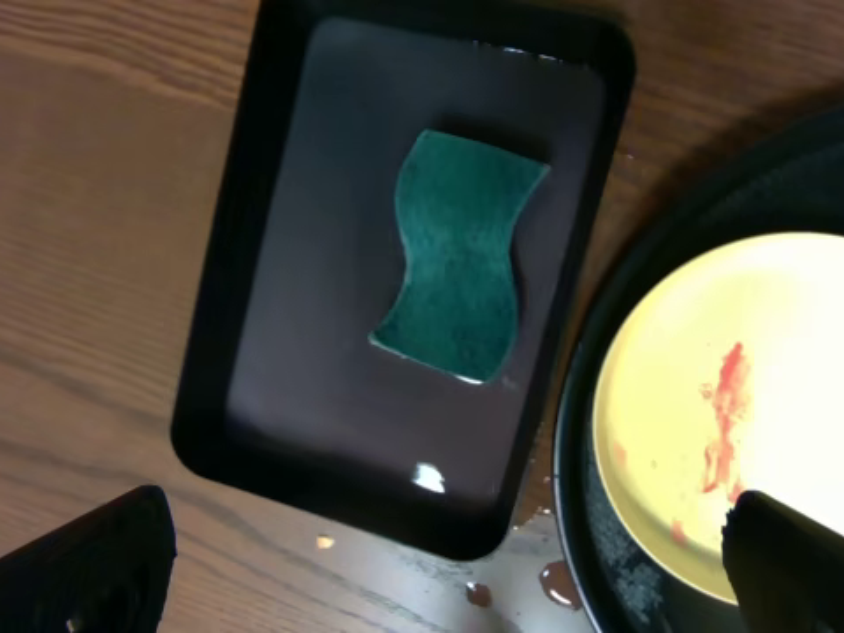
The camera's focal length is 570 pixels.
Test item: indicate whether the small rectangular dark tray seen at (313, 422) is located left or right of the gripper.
For the small rectangular dark tray seen at (313, 422), it's left.
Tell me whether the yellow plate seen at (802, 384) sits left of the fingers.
Nope
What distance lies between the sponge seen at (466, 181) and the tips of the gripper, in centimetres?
The sponge seen at (466, 181) is 21.3 centimetres away.
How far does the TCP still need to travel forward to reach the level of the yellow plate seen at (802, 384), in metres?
Something like 0.173 metres.
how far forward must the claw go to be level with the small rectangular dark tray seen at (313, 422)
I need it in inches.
Still 8.0 inches.
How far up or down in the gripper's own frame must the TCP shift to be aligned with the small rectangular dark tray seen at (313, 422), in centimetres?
The gripper's vertical error to the small rectangular dark tray seen at (313, 422), expressed in its own frame, is 13.0 centimetres down.
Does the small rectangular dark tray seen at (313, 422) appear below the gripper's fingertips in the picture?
Nope.
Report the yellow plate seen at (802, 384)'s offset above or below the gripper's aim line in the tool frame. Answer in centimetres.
The gripper's vertical error to the yellow plate seen at (802, 384), expressed in its own frame, is 8.5 centimetres down.
